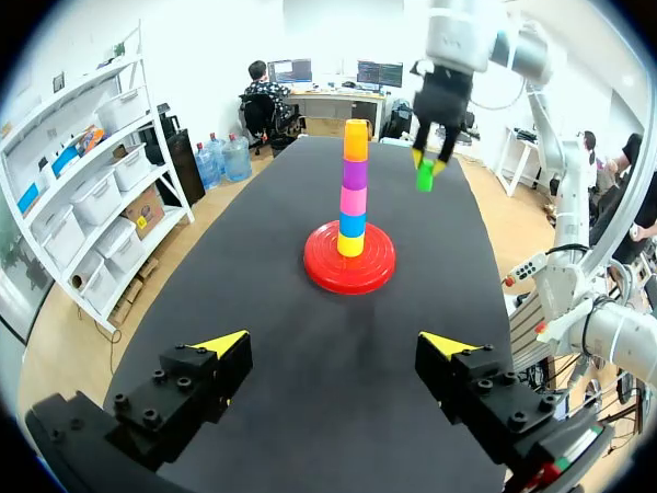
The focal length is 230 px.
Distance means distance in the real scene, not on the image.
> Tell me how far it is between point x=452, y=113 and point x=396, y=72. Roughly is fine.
Straight-line distance, point x=452, y=113 to point x=396, y=72: 2.7 m.
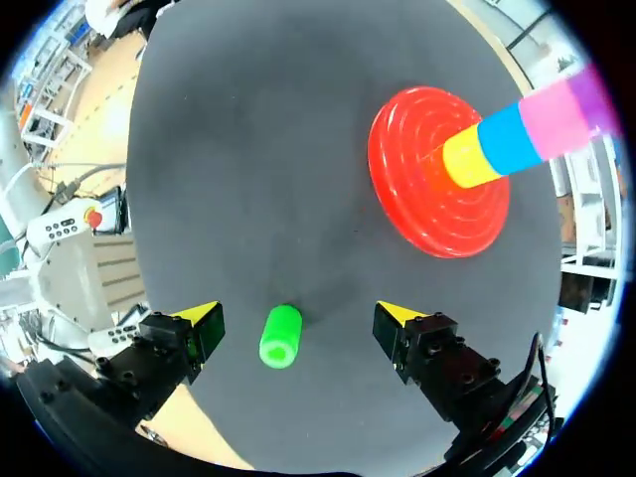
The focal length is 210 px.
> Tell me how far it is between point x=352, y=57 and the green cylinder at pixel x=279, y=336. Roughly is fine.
Straight-line distance, point x=352, y=57 to the green cylinder at pixel x=279, y=336: 0.3 m.
